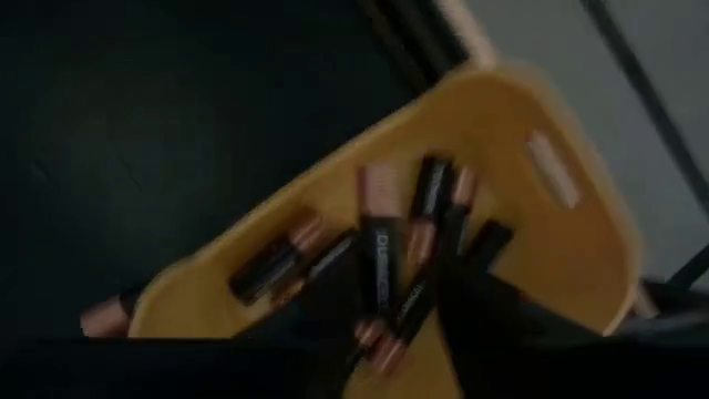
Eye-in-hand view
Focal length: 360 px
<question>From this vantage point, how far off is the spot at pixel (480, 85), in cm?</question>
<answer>12.5 centimeters</answer>
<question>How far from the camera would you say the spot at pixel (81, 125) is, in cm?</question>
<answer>15.1 centimeters</answer>
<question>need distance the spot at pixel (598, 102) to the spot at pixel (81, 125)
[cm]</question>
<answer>134.9 centimeters</answer>
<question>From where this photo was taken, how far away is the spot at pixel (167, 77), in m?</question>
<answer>0.157 meters</answer>
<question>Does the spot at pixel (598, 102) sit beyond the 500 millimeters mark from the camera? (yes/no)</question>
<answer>yes</answer>
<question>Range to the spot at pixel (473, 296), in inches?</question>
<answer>2.9 inches</answer>
